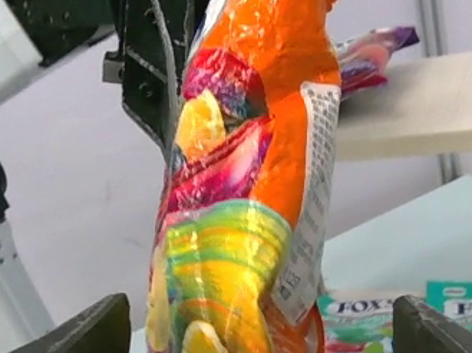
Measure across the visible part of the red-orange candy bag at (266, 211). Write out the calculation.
Physical size ≈ 4.1 cm
Edges: (161, 206), (326, 214)
Size in the image = √((326 − 161)² + (214 − 206)²) = 165 px
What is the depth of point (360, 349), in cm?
58.0
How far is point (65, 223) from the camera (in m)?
0.86
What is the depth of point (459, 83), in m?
0.45
